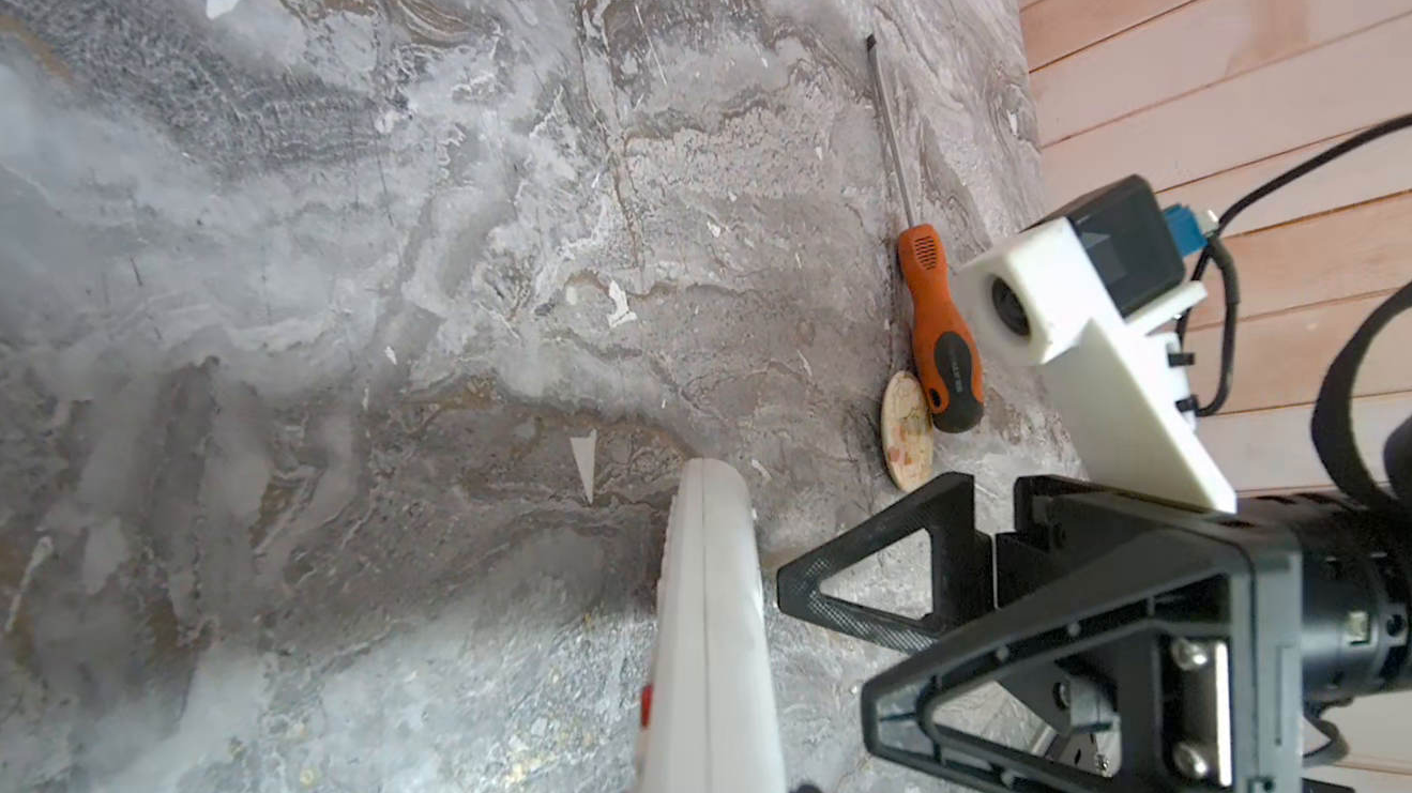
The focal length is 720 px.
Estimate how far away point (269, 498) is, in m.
0.151
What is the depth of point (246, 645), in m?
0.144
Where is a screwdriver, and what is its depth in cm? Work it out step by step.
Location: (946, 353)
Edge pixels: (866, 38), (964, 431)
Span in the image = √((964 - 866)² + (431 - 38)²) = 405 px
Physical span ≈ 20.3 cm
Distance from the camera = focal length × physical span / span in the image = 720 × 20.3 / 405 = 36.1 cm
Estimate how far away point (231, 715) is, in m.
0.141
